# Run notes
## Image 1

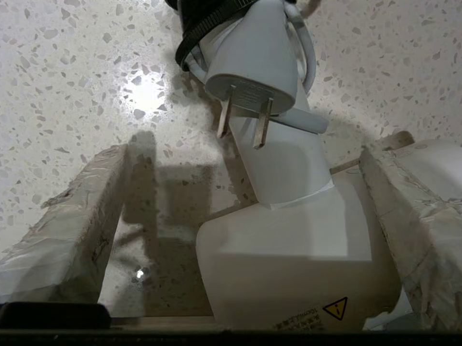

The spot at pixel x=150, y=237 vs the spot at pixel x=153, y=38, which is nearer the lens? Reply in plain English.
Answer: The spot at pixel x=153, y=38 is nearer the lens.
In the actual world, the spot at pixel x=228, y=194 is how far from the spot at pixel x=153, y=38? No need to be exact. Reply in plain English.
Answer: They're about 9cm apart.
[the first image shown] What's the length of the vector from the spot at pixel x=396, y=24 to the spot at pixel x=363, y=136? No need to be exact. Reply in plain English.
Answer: About 6cm, straight-line.
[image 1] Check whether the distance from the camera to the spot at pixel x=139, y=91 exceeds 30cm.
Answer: No
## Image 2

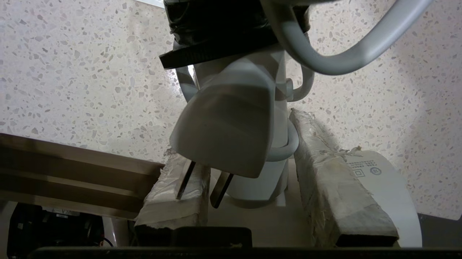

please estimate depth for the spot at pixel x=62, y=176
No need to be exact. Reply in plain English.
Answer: Its depth is about 21cm.
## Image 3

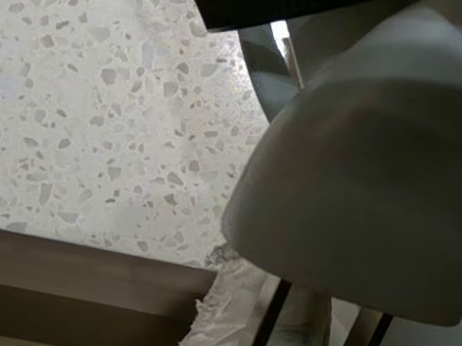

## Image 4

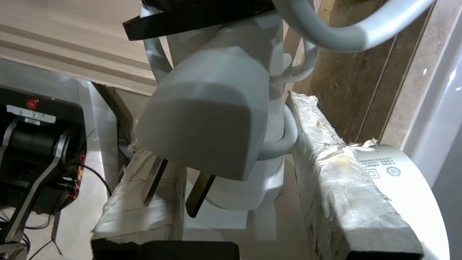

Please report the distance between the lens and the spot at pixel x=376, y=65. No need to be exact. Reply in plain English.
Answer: Estimated at 57cm.
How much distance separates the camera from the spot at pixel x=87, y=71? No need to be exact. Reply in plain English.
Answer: The camera is 56cm from the spot at pixel x=87, y=71.
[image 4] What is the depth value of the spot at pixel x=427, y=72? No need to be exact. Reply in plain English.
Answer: About 49cm.
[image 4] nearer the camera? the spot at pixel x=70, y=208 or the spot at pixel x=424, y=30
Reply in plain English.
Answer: The spot at pixel x=424, y=30.
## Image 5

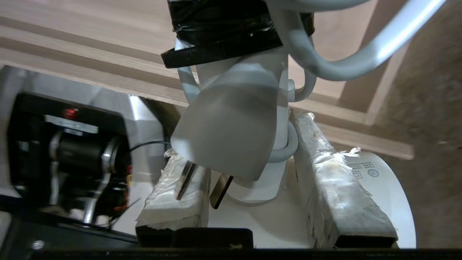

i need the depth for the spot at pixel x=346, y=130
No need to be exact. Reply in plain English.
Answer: Looks like 34cm.
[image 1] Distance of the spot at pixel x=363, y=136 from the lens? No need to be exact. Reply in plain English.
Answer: Looks like 18cm.
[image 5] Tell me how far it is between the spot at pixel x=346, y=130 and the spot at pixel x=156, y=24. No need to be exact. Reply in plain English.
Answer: About 40cm.
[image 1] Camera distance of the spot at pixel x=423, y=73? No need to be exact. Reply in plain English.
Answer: Roughly 17cm.
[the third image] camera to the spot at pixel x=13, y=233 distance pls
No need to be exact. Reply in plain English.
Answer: 23cm.
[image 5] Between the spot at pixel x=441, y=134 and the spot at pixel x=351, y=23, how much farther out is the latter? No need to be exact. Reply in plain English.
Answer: Estimated 7cm.
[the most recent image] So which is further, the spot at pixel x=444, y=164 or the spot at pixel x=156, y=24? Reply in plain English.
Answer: The spot at pixel x=156, y=24 lies farther out.
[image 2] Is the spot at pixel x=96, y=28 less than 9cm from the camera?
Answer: No
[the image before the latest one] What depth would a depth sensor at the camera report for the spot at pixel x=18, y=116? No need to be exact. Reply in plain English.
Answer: The spot at pixel x=18, y=116 sits about 77cm away.
